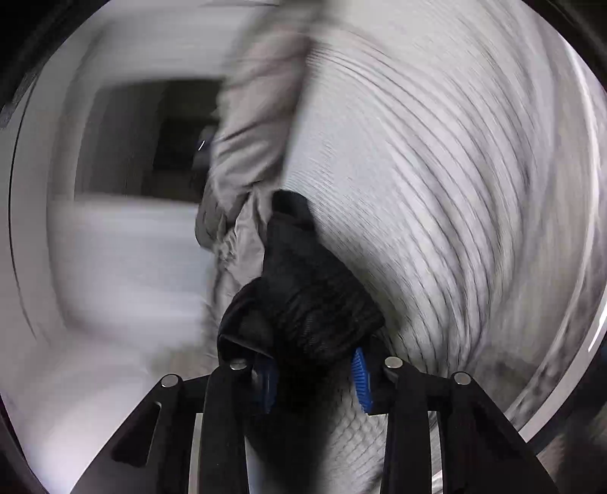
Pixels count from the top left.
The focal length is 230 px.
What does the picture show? A black gripper with blue pads is close to a bunched black cloth lying on a pale, ridged fabric surface.
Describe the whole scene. A wide-angle view looks past two black gripper fingers with blue pads towards a crumpled black cloth. Beside it are rumpled grey-beige fabric and a large pale textile with curved ridges. The left side is whitish and blurry, with a dark opening or recess.
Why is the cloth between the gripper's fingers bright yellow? The cloth there is black, not yellow.
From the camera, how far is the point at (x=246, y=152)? It's roughly 49.4 cm from the lens.
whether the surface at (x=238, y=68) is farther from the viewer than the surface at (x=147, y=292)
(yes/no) No
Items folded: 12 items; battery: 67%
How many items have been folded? 12 items
